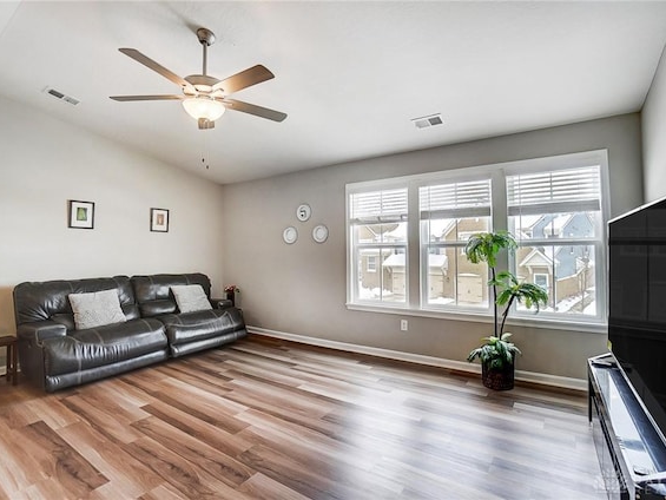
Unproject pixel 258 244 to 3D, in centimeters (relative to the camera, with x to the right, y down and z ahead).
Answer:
(-123, -9, 563)

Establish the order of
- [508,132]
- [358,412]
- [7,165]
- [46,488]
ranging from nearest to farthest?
[46,488], [358,412], [508,132], [7,165]

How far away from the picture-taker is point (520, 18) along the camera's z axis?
2.02 meters

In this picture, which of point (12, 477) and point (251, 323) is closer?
point (12, 477)

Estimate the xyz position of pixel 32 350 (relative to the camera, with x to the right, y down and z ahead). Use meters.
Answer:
(-2.96, 1.00, 3.43)

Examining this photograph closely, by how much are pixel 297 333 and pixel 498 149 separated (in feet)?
11.9

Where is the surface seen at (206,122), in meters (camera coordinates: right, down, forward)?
(-0.93, -0.94, 2.51)

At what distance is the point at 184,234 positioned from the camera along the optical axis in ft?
18.5

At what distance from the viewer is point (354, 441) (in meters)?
2.34

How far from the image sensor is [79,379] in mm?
3399

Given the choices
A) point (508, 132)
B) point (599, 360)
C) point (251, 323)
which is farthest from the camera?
point (251, 323)

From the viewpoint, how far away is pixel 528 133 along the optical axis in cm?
333

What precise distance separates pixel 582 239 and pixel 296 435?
3063mm

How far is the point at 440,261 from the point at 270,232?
9.15 feet

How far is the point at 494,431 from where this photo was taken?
7.88 feet

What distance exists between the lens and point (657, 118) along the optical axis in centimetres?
231

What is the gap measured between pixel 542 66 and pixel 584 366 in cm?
264

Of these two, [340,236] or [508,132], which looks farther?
[340,236]

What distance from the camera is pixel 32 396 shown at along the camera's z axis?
323cm

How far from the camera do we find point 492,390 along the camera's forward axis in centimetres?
310

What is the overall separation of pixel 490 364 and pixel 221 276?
4721 mm

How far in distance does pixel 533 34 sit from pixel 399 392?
3.01 metres

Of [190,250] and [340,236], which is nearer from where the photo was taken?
[340,236]
